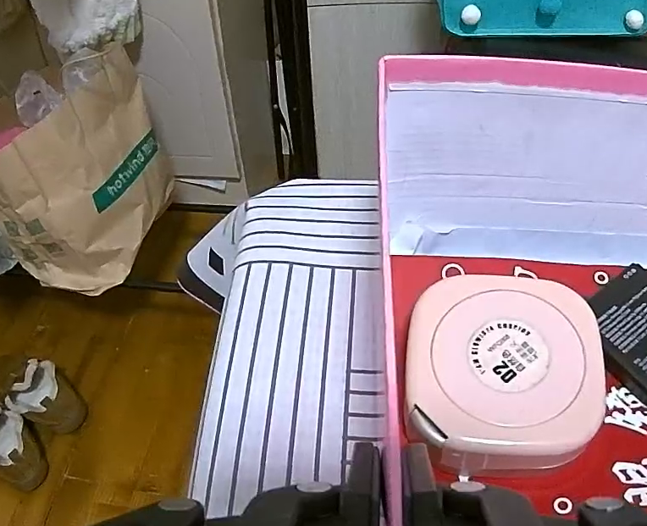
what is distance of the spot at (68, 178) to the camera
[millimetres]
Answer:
901mm.
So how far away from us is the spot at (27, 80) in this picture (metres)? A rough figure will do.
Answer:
0.93m.
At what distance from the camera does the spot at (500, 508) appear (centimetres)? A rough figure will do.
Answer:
9cm.
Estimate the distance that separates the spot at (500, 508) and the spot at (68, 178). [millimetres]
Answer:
926mm.
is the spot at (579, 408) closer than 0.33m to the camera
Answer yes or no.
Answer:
Yes.
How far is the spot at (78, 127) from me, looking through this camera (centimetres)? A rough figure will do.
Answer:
90cm.
